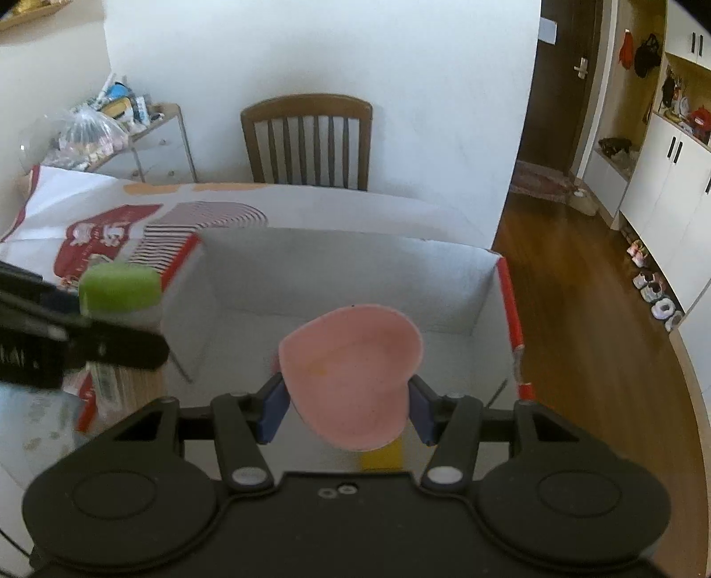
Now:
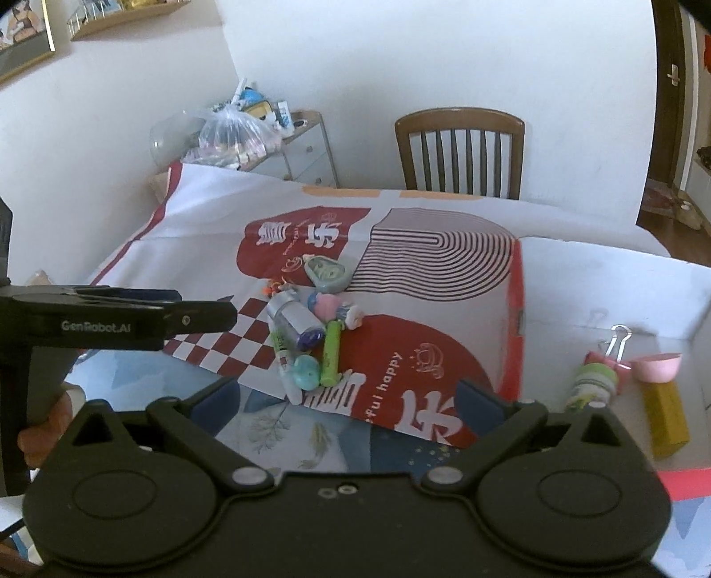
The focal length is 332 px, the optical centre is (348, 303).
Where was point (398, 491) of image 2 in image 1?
on the gripper
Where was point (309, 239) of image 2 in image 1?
[104, 238]
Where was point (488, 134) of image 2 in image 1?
[336, 119]
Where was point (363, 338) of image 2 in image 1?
hidden
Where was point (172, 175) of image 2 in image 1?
[33, 178]
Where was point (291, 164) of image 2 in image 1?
[141, 159]
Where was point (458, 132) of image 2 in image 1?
[305, 119]
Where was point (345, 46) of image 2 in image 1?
[205, 38]
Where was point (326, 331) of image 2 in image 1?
hidden
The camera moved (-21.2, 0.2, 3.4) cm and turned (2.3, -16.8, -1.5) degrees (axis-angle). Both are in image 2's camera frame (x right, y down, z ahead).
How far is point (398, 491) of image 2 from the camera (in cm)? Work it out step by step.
Same point in image 1: it moves with the camera, so can't triangulate
Depth by eye ≈ 5.3 cm
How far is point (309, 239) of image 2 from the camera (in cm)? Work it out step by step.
Same point in image 1: (104, 238)
Lens distortion: too large to triangulate
Depth by eye ≈ 53.2 cm
